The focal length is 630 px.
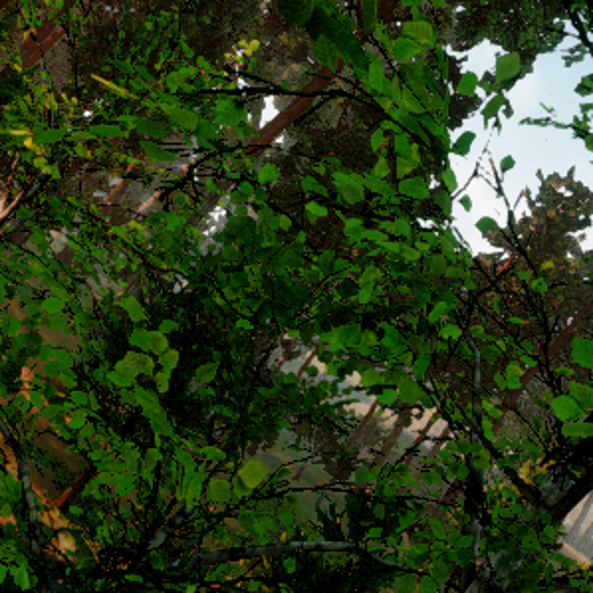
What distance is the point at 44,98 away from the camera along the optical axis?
1153 centimetres

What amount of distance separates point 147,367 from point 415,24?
3.56m

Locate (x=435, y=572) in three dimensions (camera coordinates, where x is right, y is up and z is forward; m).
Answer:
(1.08, -2.15, 4.99)

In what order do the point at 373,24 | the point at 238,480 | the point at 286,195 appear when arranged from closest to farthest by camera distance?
the point at 238,480 < the point at 373,24 < the point at 286,195

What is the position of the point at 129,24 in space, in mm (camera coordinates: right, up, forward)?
(-10220, 16626, 38441)

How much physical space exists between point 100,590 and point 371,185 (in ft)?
12.9

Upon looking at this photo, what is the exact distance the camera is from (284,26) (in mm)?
56153

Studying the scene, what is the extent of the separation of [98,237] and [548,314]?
50.0 meters

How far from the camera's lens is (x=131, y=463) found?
3.36 meters

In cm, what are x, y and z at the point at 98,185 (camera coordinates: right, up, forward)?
(-2087, 1169, 6612)

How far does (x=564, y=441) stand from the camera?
22.4ft

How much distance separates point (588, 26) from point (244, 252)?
5.26 meters

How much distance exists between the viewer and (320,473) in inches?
2349

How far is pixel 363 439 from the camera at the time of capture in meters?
68.7

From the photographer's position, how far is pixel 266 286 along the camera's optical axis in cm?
514

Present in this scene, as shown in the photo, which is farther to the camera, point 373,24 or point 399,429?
point 399,429

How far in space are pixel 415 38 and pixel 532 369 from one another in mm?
58930

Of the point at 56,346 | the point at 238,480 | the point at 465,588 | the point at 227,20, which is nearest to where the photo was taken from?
the point at 238,480

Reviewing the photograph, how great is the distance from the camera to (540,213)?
192 feet

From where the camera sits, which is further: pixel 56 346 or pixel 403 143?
pixel 56 346

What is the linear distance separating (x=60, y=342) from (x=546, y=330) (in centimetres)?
2701

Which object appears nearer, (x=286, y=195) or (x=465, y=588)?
(x=465, y=588)

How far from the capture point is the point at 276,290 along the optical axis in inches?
208
